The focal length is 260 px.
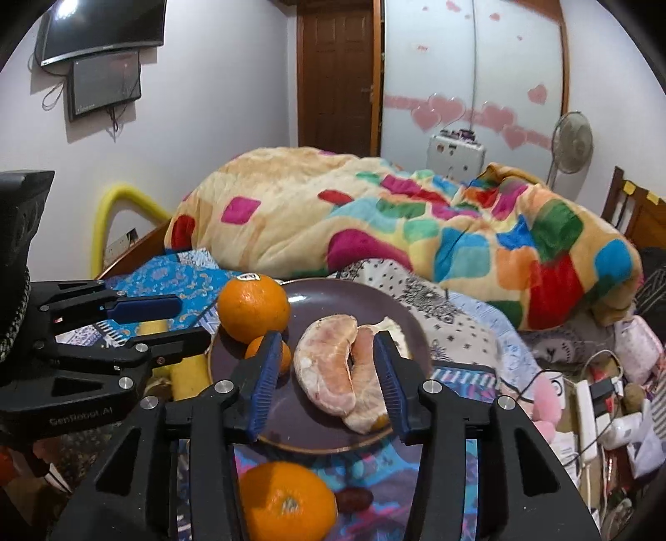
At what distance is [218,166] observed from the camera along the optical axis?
1635 mm

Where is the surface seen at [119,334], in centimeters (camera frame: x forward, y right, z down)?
(23.5, -25.2, 7.2)

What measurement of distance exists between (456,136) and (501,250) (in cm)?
133.2

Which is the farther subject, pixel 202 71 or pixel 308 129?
pixel 308 129

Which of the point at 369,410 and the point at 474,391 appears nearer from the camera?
the point at 369,410

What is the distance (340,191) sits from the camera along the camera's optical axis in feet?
2.12

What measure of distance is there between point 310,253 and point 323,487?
1.262 ft

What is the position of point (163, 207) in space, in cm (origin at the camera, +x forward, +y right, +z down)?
(125.7, -94.6, -39.9)

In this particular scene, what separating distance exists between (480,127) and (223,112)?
6.138 feet

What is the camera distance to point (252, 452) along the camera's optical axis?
15.2 centimetres

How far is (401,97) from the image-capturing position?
4.942 ft

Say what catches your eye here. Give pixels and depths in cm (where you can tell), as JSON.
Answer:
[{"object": "small mandarin", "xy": [287, 358]}, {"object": "dark red grape", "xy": [354, 499]}, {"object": "dark brown plate", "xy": [400, 316], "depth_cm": 24.8}, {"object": "big orange", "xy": [253, 308], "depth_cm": 20.6}]

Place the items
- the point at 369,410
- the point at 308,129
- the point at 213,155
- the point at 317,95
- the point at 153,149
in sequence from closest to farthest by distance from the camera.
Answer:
the point at 369,410
the point at 153,149
the point at 213,155
the point at 317,95
the point at 308,129

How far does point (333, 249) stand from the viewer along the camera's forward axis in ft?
1.45

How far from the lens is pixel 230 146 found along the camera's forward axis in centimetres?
169.3

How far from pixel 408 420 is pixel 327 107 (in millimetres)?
2777

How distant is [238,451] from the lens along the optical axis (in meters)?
0.15

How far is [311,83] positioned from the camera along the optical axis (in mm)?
2099
